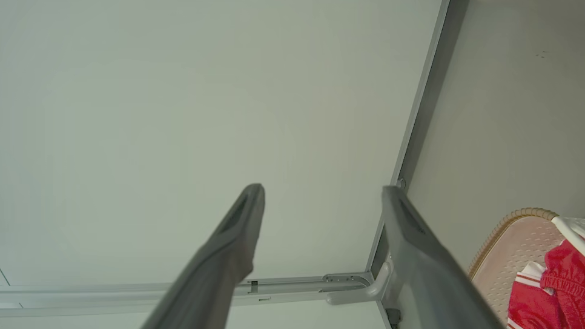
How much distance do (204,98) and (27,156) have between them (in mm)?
444

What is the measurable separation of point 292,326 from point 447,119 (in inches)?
28.03

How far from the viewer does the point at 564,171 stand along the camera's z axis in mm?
431

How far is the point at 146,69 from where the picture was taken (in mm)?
670

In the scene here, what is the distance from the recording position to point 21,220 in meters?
0.806

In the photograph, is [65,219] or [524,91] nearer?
[524,91]

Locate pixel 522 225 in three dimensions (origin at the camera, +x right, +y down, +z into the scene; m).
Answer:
(0.304, 0.081, 0.367)

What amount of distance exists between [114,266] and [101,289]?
0.323 ft

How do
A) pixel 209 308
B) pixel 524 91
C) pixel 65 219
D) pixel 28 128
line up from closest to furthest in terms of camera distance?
pixel 209 308, pixel 524 91, pixel 28 128, pixel 65 219

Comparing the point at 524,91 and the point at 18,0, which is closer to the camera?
the point at 524,91

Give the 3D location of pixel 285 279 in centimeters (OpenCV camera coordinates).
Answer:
(-2.3, 39.9, 102.3)

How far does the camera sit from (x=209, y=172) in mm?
808

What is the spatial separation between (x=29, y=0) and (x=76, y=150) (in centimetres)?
32.2

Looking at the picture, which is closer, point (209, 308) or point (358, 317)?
point (209, 308)

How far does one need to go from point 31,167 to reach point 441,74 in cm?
105.0

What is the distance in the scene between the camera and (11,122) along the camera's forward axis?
0.681m

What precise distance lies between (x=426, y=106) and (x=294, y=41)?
0.418 m

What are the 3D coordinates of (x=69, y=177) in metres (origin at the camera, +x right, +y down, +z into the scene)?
(-0.556, 0.032, 0.761)

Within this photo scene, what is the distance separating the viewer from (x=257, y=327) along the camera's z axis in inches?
32.89

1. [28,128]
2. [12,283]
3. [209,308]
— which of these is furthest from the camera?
[12,283]

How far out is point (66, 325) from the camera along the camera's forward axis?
811 mm

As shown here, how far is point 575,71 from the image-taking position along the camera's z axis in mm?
414

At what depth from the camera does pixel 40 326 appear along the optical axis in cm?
80.2
